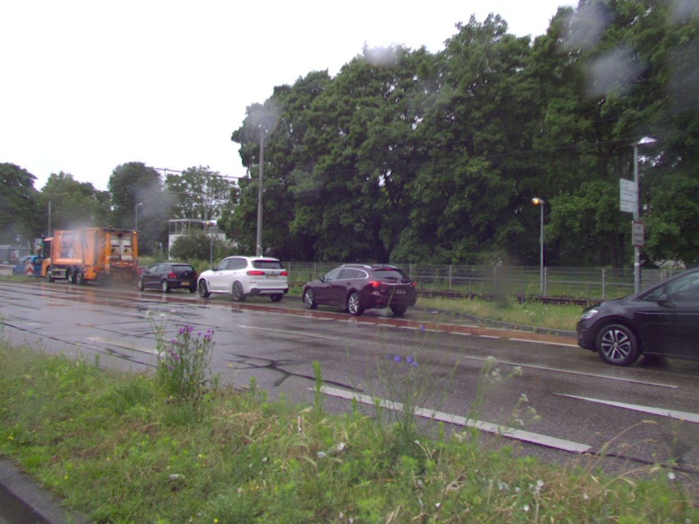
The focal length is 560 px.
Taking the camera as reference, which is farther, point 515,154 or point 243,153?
point 243,153

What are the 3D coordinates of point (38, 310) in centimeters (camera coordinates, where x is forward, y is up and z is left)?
(1594, -133, 874)

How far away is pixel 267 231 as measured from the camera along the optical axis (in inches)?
1747

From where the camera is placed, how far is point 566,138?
28.0 meters

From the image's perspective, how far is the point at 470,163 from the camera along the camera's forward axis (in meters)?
31.0

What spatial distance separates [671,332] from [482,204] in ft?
78.9

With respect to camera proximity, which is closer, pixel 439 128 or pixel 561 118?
pixel 561 118

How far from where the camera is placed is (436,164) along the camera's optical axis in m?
32.5

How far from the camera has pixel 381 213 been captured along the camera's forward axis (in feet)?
137

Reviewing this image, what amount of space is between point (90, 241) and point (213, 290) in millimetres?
12904

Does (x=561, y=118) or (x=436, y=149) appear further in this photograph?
(x=436, y=149)

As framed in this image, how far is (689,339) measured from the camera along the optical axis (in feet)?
26.2

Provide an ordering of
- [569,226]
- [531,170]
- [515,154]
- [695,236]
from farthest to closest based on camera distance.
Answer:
[531,170]
[515,154]
[569,226]
[695,236]

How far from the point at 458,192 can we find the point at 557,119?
6.66 metres

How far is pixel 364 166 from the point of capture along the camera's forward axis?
36592mm

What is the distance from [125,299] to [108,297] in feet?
3.39

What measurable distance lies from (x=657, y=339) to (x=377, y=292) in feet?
28.6

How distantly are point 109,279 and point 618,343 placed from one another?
96.3ft

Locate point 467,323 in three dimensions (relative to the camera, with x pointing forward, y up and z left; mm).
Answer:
(14695, -1563, -3070)

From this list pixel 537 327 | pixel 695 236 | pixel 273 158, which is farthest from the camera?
pixel 273 158

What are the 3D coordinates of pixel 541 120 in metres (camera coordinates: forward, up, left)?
(31.19, 7.68, -10.71)

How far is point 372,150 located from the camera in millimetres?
34042

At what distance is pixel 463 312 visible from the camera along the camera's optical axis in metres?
17.1
